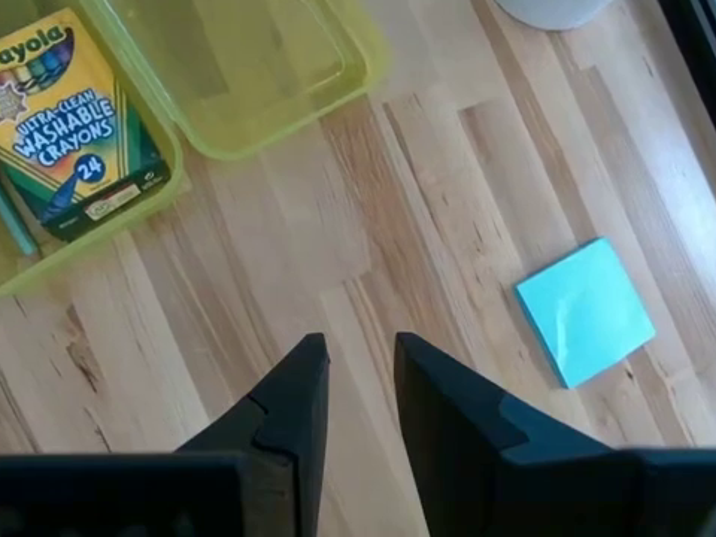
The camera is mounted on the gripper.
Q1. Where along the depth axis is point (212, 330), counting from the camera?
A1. 281 millimetres.

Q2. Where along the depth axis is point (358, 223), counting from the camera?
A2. 308 millimetres.

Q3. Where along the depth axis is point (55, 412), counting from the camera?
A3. 255 millimetres.

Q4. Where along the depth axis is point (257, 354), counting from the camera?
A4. 285 millimetres.

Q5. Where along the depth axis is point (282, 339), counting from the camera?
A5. 290 millimetres.

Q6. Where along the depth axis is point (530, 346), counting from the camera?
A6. 326 millimetres.

